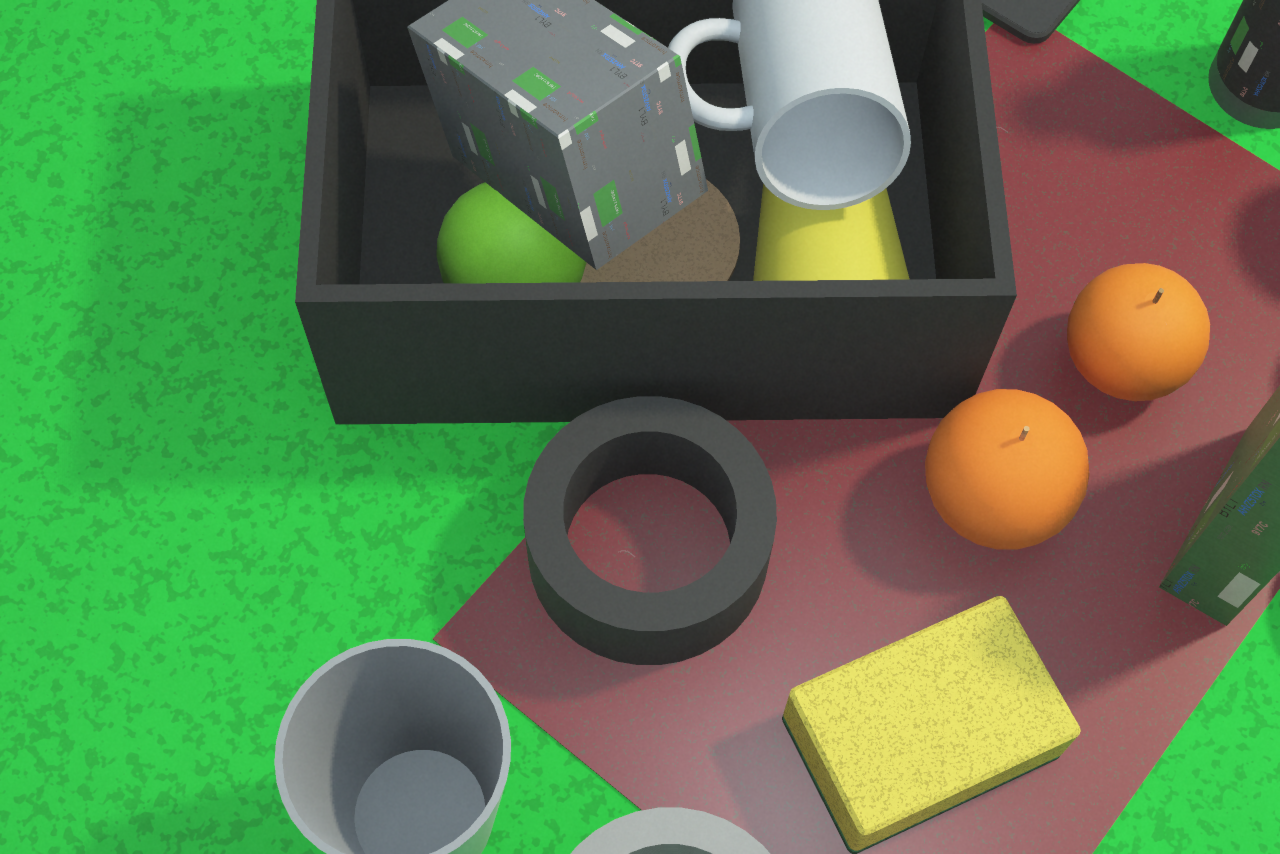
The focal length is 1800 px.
which one is more distant the spot at pixel (729, 65) or the cup near (394, 752) Answer: The spot at pixel (729, 65) sits farther back.
how far between the mug near (801, 66) and the box near (564, 116)
I need it in inches. Answer: Roughly 4.4 in.
I need the actual distance from the cup near (394, 752) to the spot at pixel (88, 439), not the on-screen one. I need it in inches. Answer: It's about 8.5 in.
When you look at this photo, can you tell me which of the two, the spot at pixel (88, 439) or the box near (564, 116), is positioned farther away from the camera that took it? Answer: I'd go with the spot at pixel (88, 439).
what depth is the mug near (801, 66) at
I need it in inches. Answer: Close to 30.4 in.
the depth at the spot at pixel (912, 811), in inches? Answer: 29.1 in or so.
Based on this photo, what's the distance between the spot at pixel (912, 811) and the spot at pixel (642, 86), in inches? Answer: Just about 12.5 in.
Which is closer to where the photo was taken from, the spot at pixel (354, 679) or the spot at pixel (794, 208)? Answer: Looks like the spot at pixel (354, 679).
